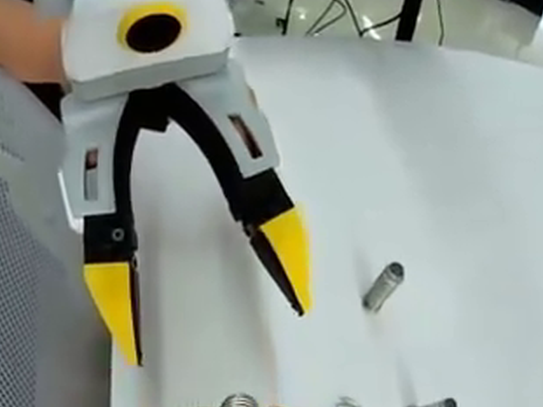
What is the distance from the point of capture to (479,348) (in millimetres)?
255

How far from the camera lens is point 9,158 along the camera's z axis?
0.722 ft

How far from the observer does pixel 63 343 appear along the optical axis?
0.784ft

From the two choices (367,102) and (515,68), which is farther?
(515,68)

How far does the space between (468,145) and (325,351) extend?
314 mm

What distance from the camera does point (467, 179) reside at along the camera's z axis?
14.62 inches

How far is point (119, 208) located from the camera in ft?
0.501

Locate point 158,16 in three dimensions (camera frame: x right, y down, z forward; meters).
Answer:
(-0.040, -0.073, 0.124)

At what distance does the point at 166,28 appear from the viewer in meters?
0.133

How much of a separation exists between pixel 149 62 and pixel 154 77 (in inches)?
0.52

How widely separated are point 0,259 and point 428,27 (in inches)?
122.19

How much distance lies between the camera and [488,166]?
38.8cm

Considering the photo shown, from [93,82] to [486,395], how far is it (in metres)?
0.333

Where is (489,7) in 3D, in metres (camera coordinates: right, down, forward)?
(2.603, -2.348, 3.347)

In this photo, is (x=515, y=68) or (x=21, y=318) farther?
(x=515, y=68)

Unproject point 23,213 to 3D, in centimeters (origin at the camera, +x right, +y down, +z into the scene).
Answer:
(-18.1, 0.3, 22.9)

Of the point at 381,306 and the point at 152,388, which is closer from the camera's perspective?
the point at 152,388

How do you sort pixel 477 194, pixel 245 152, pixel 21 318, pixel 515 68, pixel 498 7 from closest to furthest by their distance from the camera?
pixel 245 152
pixel 21 318
pixel 477 194
pixel 515 68
pixel 498 7

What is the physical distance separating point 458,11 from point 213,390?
3938 millimetres

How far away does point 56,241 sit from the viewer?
0.851 feet

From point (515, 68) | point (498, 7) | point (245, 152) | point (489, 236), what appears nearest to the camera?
point (245, 152)

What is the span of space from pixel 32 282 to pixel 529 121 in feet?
2.161

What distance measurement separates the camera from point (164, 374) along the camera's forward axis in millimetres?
232
